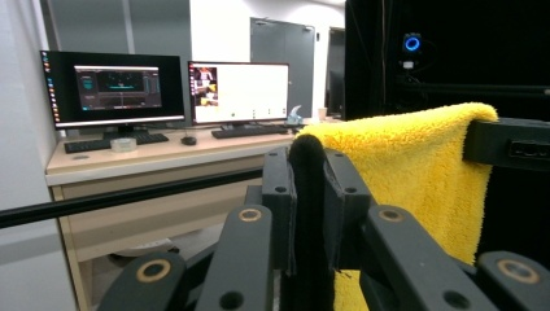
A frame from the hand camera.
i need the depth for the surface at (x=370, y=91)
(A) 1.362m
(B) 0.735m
(A)
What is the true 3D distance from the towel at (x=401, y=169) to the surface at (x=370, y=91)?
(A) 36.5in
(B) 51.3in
(B)
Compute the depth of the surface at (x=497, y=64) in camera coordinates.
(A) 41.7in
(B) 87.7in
(A)
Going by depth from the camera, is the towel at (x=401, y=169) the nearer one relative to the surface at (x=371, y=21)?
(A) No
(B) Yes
(B)
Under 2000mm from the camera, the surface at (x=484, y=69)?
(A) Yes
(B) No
(A)
